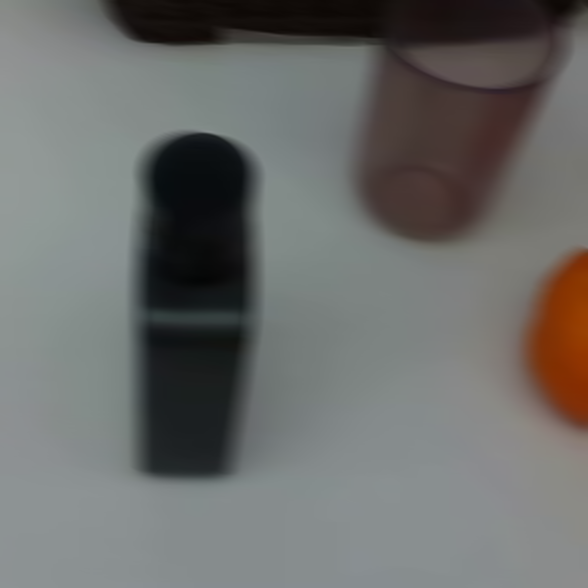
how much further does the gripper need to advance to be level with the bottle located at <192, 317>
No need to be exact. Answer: Still 17 cm.
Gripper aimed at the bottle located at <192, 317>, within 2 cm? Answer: No.
